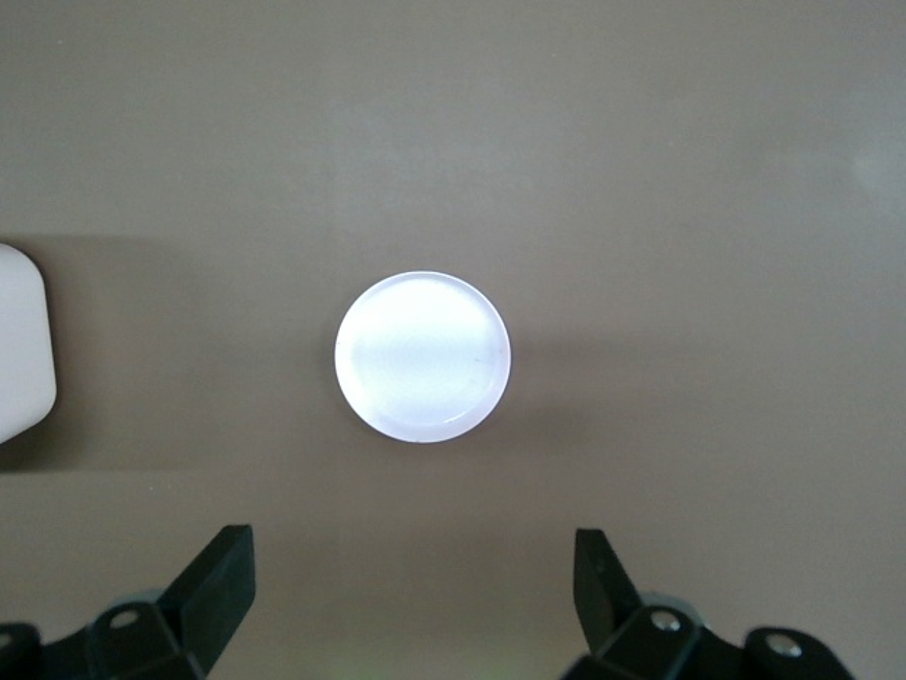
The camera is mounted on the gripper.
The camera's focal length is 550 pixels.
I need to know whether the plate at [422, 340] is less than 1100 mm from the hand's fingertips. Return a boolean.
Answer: true
